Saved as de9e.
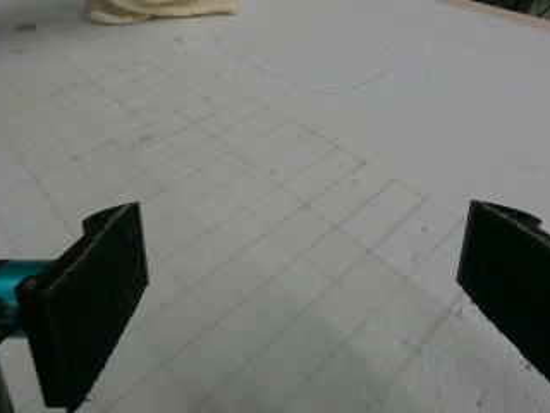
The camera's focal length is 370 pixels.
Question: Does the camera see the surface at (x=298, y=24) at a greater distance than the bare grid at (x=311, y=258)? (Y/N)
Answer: Y

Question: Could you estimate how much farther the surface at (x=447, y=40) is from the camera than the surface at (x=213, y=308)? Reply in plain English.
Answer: 17.4 centimetres.

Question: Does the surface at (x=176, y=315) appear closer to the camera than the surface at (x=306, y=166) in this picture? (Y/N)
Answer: Y

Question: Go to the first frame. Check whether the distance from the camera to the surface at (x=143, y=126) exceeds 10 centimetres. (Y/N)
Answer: Y

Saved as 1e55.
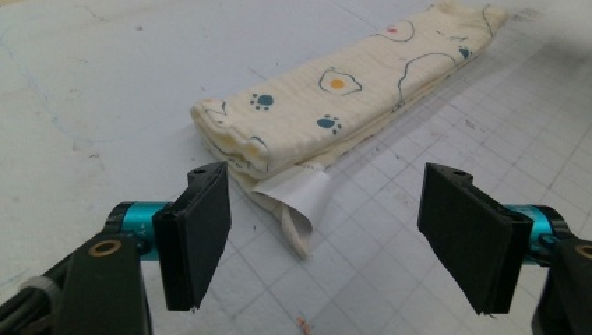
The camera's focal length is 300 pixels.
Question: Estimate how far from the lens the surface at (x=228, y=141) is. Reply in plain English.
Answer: Estimated at 16.3 centimetres.

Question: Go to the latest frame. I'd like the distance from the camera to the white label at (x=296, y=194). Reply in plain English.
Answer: The white label at (x=296, y=194) sits about 15.4 centimetres away.

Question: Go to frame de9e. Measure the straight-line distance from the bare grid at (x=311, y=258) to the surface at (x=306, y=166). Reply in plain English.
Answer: approx 6.2 centimetres

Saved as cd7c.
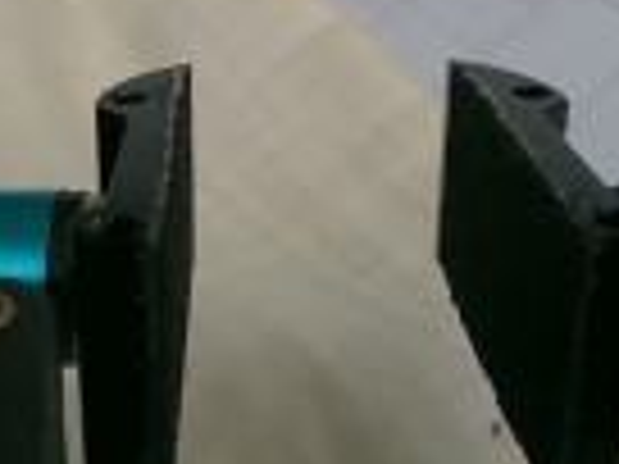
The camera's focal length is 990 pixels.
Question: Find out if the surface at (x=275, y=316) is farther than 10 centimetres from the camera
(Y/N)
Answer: Y

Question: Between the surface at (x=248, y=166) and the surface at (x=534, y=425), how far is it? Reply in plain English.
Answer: Roughly 9.6 centimetres in a straight line.

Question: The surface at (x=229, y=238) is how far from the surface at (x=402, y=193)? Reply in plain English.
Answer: Roughly 3.0 centimetres in a straight line.

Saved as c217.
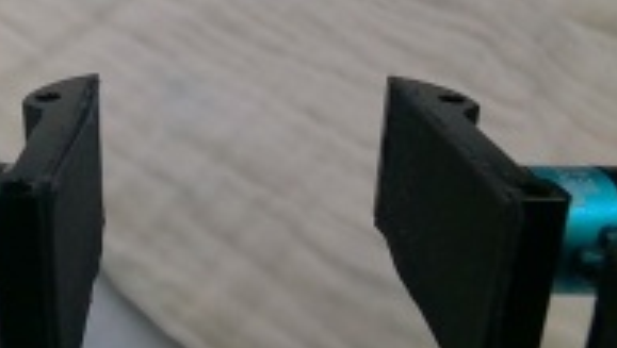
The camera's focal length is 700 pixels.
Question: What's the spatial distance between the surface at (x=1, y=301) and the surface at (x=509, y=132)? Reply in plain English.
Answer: ~13.5 centimetres

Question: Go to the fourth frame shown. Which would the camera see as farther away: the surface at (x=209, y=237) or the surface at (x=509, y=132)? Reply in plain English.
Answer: the surface at (x=509, y=132)

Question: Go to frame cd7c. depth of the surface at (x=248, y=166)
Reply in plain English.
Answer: Looks like 17.5 centimetres.

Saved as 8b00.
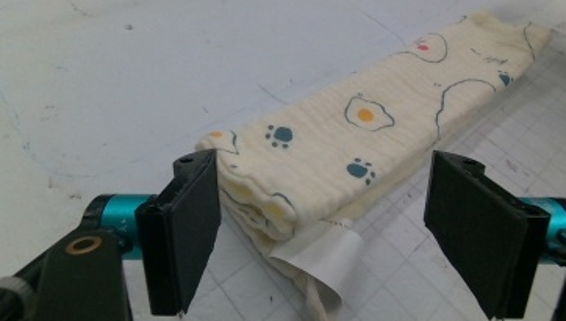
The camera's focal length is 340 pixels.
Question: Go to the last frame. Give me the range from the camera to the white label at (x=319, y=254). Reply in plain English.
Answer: Looks like 14.5 centimetres.

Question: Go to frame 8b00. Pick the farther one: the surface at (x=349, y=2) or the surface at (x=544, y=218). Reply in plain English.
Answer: The surface at (x=349, y=2) is further away.

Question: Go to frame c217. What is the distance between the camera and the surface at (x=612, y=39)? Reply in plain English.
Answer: 20.3 centimetres, roughly.

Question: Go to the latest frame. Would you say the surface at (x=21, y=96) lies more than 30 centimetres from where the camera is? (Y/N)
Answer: N

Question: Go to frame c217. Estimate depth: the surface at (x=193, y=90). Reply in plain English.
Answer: Depth: 16.1 centimetres.

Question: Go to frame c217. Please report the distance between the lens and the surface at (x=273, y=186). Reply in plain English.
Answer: About 15.4 centimetres from the camera.

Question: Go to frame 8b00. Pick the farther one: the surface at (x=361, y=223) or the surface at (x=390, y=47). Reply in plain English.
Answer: That would be the surface at (x=390, y=47).

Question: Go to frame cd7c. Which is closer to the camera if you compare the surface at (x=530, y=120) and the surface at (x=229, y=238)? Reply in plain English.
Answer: The closer one is the surface at (x=530, y=120).

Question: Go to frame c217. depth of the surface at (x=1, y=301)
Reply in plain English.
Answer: 7.1 centimetres.

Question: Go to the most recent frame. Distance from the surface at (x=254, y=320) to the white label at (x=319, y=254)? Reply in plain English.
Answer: They're about 3.9 centimetres apart.

